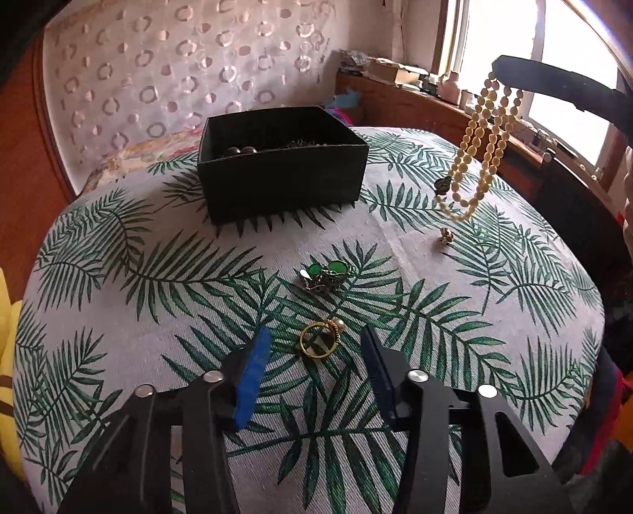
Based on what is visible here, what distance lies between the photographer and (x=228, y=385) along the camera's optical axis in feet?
0.228

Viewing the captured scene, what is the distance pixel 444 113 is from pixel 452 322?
1.461 metres

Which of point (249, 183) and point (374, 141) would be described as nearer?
point (249, 183)

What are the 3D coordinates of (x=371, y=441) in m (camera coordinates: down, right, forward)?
(0.084, 0.027, 0.095)

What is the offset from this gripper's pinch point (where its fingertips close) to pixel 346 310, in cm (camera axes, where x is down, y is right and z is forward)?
(-1.1, 1.8, 1.2)

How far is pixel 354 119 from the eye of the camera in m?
1.609

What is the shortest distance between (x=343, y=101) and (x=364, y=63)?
451 mm

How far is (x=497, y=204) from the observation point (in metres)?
0.246

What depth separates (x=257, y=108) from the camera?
5.431 ft

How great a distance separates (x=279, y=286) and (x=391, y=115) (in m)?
1.750

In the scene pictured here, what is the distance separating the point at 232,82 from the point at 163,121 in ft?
2.016

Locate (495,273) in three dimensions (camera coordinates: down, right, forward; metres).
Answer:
(0.004, 0.156, 0.170)

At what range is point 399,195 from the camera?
22.4 centimetres

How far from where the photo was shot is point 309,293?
0.148 metres

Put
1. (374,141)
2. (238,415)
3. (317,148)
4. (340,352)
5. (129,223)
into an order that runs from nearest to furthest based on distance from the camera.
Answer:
(238,415) → (340,352) → (317,148) → (129,223) → (374,141)

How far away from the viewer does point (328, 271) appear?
149 millimetres

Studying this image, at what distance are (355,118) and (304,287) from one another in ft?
6.212

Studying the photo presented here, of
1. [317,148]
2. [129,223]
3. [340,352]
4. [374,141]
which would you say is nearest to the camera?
[340,352]

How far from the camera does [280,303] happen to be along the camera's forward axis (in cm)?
14.2

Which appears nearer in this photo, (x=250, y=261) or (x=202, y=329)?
(x=202, y=329)

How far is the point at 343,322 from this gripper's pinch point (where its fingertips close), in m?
0.017

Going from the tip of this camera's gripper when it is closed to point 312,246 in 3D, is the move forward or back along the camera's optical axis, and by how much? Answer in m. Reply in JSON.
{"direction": "forward", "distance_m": 0.042}

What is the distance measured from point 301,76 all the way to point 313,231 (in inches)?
82.56

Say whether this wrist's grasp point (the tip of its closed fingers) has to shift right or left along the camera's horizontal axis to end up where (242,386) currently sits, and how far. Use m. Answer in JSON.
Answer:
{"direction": "left", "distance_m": 0.024}

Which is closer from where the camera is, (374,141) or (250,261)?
(250,261)

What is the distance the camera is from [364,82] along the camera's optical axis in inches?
57.49

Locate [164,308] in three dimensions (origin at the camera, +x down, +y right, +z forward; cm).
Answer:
(2.5, -9.6, 13.2)
